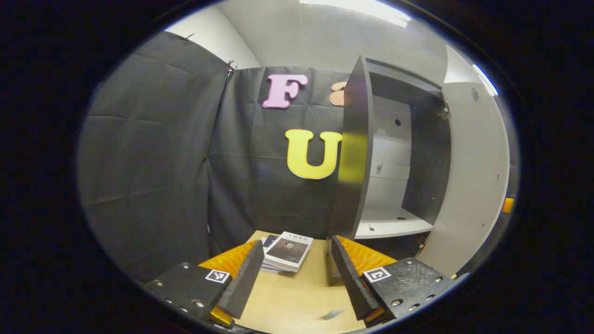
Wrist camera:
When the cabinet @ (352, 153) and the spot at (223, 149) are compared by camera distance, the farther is the spot at (223, 149).
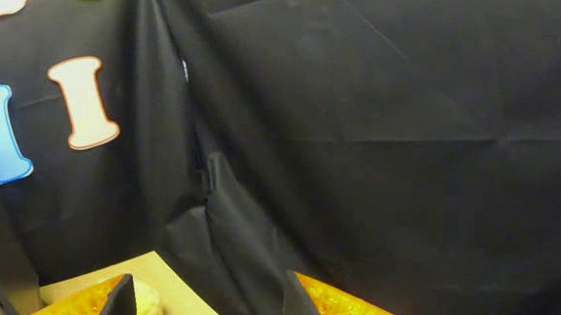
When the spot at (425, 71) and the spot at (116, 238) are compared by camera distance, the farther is the spot at (116, 238).
